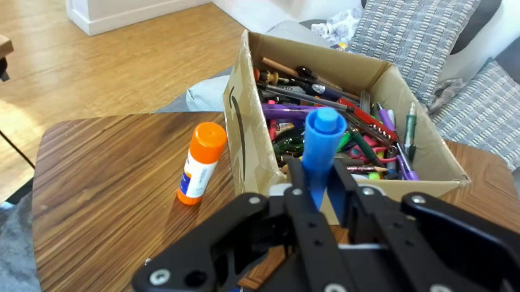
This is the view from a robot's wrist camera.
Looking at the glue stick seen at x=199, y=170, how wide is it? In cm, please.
About 2.5 cm
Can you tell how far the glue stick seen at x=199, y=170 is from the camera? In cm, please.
About 25.8 cm
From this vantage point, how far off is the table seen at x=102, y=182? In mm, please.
About 292 mm
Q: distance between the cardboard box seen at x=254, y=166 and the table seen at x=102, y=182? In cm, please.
About 15.0 cm
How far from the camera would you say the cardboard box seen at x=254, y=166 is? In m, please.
About 0.280 m
